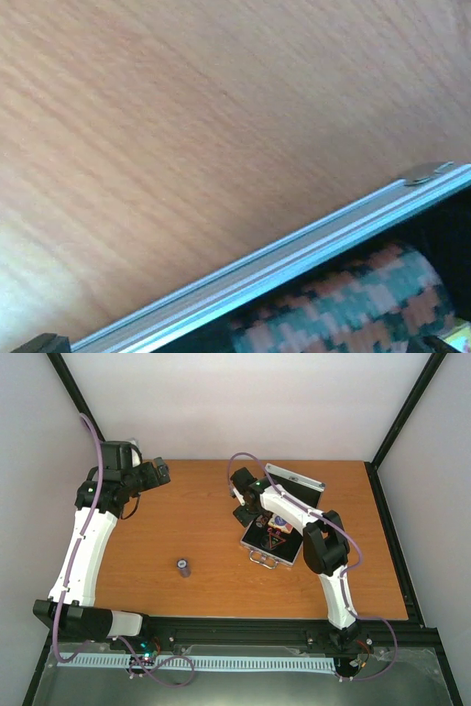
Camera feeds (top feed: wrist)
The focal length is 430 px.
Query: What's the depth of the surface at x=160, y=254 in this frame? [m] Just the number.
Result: 0.162
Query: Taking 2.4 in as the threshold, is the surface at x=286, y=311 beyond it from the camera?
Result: Yep.
